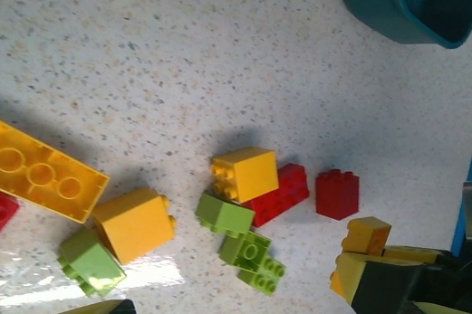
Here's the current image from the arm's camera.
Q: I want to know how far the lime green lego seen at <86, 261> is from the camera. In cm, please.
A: 20.2
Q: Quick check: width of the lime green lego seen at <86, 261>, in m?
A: 0.025
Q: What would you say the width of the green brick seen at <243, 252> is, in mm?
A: 42
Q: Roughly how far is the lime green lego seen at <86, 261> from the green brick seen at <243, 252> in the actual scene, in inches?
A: 4.8
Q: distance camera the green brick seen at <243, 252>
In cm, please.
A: 28.9
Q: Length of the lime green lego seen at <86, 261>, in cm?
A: 4.1
